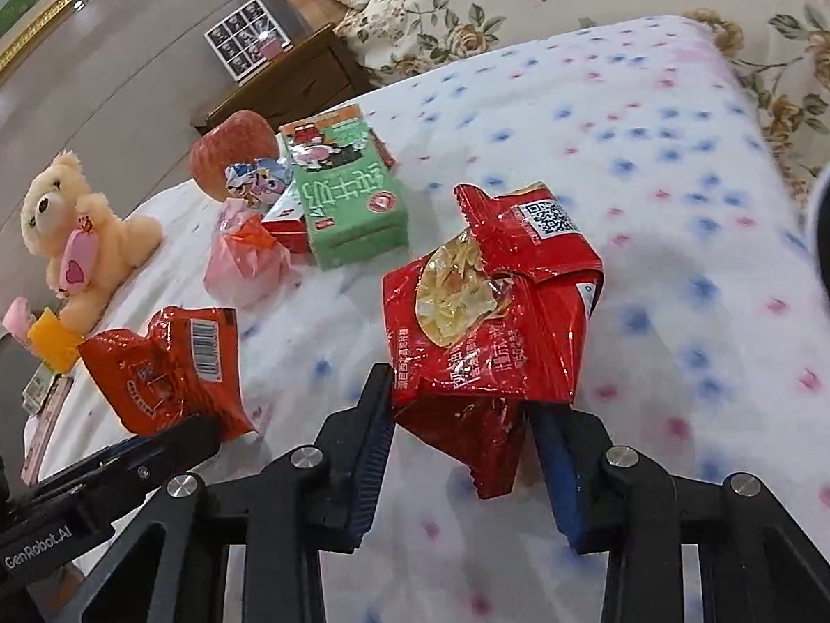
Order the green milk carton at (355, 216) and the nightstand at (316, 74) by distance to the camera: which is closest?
green milk carton
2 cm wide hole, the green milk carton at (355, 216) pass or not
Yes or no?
no
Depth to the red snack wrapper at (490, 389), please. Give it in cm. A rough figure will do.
9
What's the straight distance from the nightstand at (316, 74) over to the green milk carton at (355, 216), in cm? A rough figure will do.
129
